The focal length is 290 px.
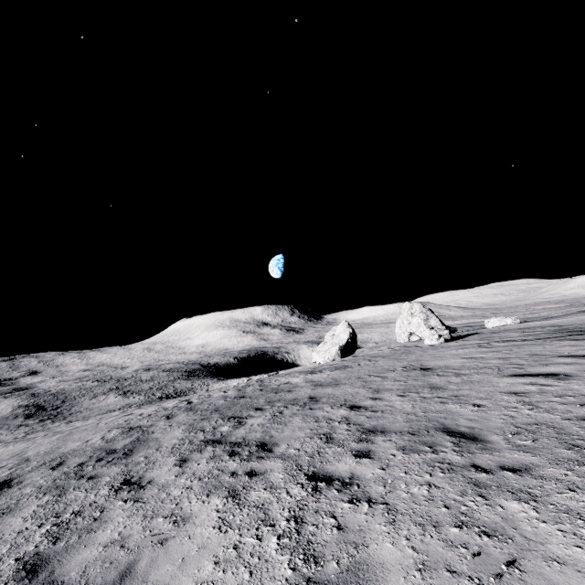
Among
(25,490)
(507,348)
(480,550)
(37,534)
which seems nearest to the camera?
(480,550)

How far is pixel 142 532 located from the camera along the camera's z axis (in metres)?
4.27

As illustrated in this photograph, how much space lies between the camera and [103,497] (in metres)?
5.58

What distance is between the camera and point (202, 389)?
76875mm

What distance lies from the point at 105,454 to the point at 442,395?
9.72m

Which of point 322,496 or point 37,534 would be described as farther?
point 37,534

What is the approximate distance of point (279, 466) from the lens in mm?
5523

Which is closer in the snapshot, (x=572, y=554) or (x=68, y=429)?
(x=572, y=554)

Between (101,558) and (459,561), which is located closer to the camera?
(459,561)

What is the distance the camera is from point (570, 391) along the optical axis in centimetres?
682

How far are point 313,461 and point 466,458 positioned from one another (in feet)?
8.46

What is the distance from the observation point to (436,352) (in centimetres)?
1767

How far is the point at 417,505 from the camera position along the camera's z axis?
3.72 metres

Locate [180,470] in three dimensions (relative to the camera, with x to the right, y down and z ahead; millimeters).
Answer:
(-2391, 3796, 6246)

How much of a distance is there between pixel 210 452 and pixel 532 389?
26.8 feet

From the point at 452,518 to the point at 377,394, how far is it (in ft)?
21.4

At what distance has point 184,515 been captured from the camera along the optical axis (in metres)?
4.52

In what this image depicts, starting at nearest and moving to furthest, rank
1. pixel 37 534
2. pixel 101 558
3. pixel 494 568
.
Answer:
1. pixel 494 568
2. pixel 101 558
3. pixel 37 534

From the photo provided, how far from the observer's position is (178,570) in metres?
3.40

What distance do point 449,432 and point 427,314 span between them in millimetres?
39452

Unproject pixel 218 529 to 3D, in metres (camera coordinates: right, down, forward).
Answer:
(-1.01, 3.24, 4.00)

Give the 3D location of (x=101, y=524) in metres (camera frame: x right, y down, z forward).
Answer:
(-3.06, 3.70, 4.67)

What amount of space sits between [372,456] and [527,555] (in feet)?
8.51
